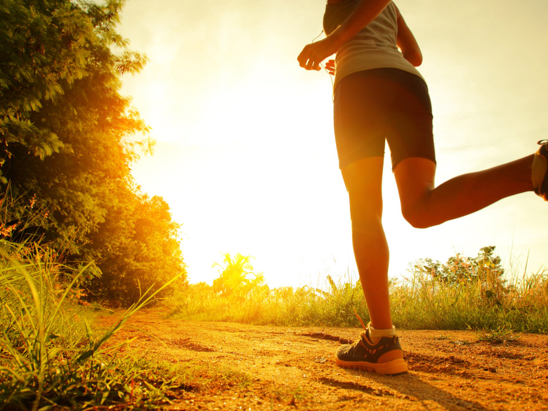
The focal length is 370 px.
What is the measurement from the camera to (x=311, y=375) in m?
1.49

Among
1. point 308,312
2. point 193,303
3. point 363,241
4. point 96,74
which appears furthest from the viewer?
point 96,74

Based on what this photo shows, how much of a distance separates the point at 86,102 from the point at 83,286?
4205 mm

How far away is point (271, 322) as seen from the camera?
16.7 feet

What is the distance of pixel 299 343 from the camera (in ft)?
8.52

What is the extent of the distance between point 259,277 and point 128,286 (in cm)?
532

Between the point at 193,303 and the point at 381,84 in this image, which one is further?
the point at 193,303

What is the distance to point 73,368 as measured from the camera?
1.03 m

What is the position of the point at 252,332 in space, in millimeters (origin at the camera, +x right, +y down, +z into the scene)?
(-167, 1104, 3376)

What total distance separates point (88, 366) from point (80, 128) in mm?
8365

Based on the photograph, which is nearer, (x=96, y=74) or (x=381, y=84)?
(x=381, y=84)

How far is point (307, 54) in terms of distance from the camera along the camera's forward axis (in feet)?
6.15

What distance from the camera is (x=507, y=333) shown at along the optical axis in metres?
2.59

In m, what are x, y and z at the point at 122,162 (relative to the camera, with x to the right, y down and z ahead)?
(-3.78, -1.14, 9.79)

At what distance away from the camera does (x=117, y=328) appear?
3.77 ft

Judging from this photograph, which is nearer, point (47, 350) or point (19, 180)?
point (47, 350)

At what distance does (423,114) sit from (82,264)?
6.87m

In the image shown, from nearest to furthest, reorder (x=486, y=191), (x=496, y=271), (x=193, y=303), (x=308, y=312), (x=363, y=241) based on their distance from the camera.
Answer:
(x=486, y=191), (x=363, y=241), (x=496, y=271), (x=308, y=312), (x=193, y=303)

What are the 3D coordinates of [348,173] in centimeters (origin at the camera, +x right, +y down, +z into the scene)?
(36, -16, 174)

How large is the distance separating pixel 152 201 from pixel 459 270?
11278 millimetres

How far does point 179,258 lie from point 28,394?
525 inches

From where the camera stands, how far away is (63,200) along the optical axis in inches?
311

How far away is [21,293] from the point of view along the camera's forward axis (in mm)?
1902
